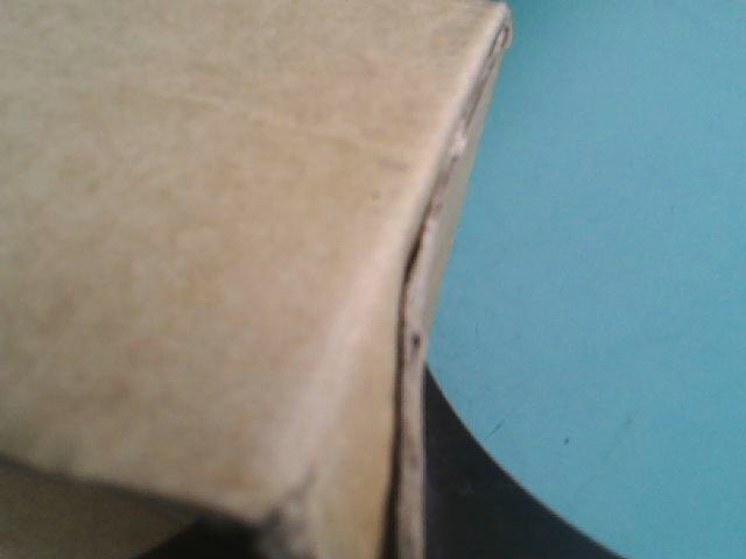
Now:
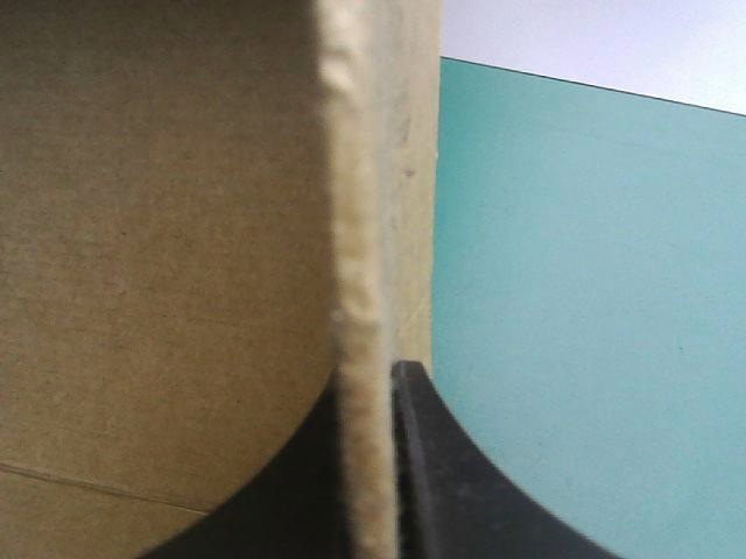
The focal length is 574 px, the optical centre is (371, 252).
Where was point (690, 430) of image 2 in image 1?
[650, 270]
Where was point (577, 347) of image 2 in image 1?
[566, 164]
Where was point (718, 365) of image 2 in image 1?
[699, 221]
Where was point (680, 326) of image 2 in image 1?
[675, 176]
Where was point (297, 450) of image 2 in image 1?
on the gripper
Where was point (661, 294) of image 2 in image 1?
[668, 141]
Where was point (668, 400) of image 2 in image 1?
[639, 237]
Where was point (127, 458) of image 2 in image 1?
out of view
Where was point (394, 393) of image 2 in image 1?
on the gripper
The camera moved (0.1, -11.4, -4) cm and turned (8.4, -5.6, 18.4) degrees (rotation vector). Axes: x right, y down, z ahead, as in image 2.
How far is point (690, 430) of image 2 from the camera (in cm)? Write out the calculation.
Match in image 1: (650, 270)
Lens distortion: small
Corrected for the turn = (650, 270) rotated by (-8.4, 5.6, -18.4) degrees = (728, 253)
Parallax in y = 253 - 430 = -177 px
Pixels from centre = 253 - 252 = 1 px
Depth = (focal length * move down - pixels from centre * move ahead) / parallax = (574 * (-11.4) - 1 * (-4)) / (-177) = (-6543.6 - (-4)) / (-177) = -6539.6 / (-177) = 36.9 cm
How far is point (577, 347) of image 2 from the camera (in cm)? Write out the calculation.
Match in image 1: (566, 164)
Lens distortion: small
Corrected for the turn = (566, 164) rotated by (-8.4, 5.6, -18.4) degrees = (600, 179)
Parallax in y = 179 - 347 = -168 px
Pixels from centre = 179 - 252 = -73 px
Depth = (focal length * move down - pixels from centre * move ahead) / parallax = (574 * (-11.4) - (-73) * (-4)) / (-168) = (-6543.6 - 292) / (-168) = -6835.6 / (-168) = 40.7 cm
